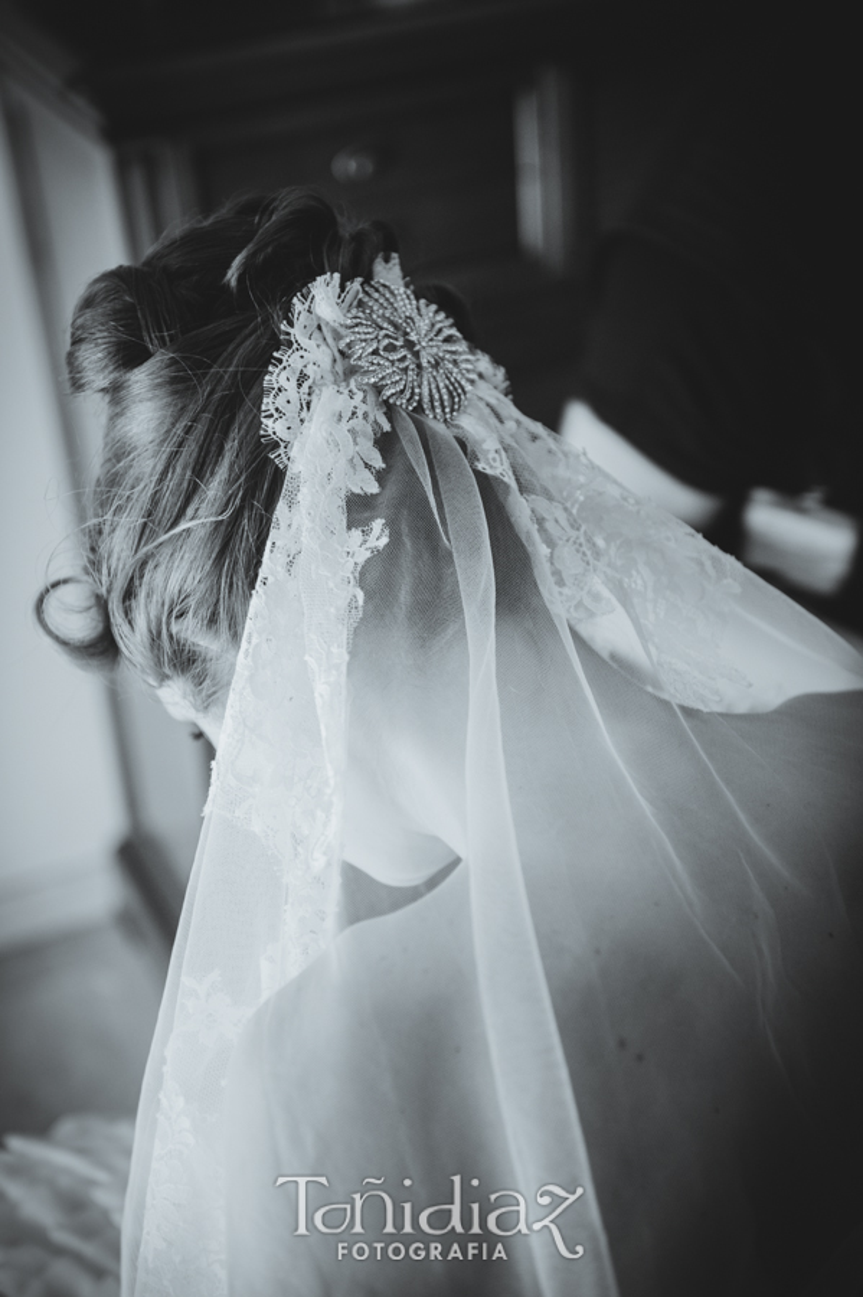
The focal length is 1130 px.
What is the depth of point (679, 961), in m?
0.414
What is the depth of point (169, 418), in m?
0.436
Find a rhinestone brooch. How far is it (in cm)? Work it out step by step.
Position in the image: (409, 350)
Opposite edges: (360, 297), (461, 405)
Span in the image = √((461 − 360)² + (405 − 297)²) = 148 px
Real span ≈ 5.8 cm
Distance = focal length × real span ÷ span in the image = 1130 × 5.8 ÷ 148 = 44.3 cm
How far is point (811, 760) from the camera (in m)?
0.478
